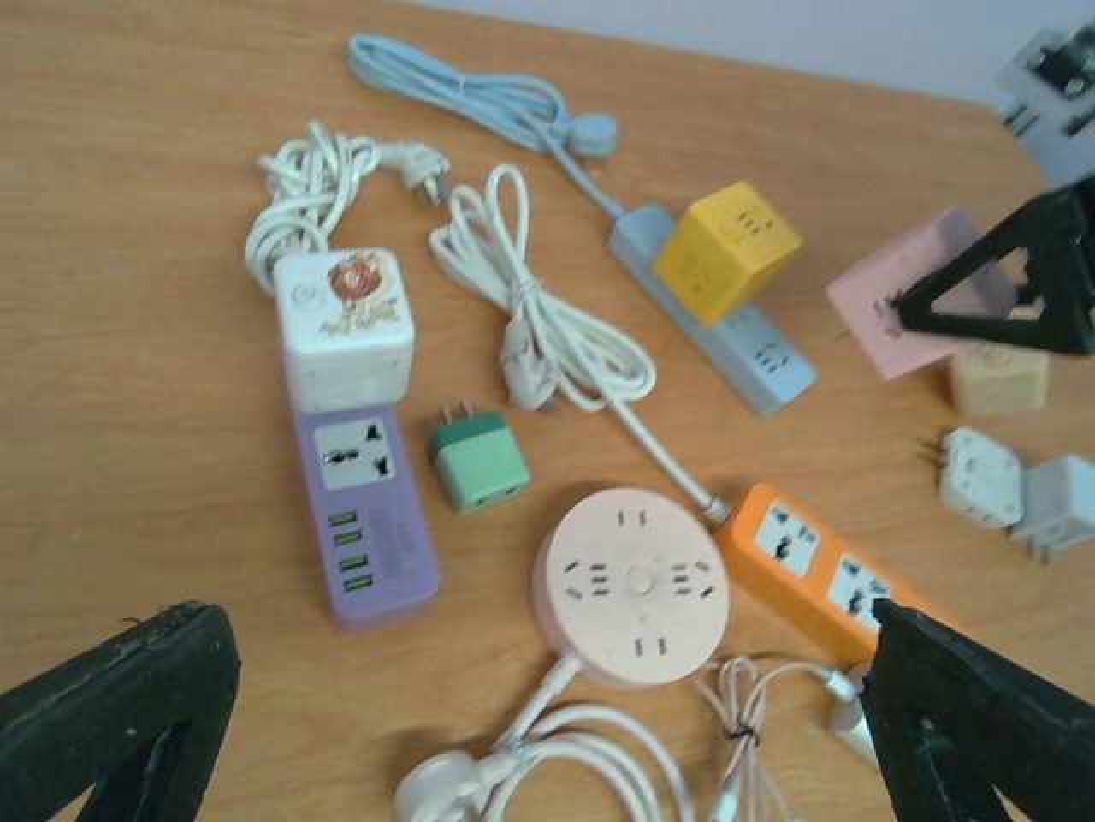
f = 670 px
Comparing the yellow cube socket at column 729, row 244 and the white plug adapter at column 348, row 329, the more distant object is the yellow cube socket.
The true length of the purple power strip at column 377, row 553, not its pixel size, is 10.4cm.
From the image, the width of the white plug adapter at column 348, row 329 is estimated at 5.6cm.
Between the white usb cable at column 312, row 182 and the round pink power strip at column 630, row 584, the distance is 29.4cm.
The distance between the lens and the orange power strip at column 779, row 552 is 37.1cm.
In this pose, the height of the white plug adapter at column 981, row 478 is 1.6cm.
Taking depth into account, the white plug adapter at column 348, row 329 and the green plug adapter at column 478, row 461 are 10.0cm apart.
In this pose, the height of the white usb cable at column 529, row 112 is 3.5cm.
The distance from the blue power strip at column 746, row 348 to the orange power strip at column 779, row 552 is 14.1cm.
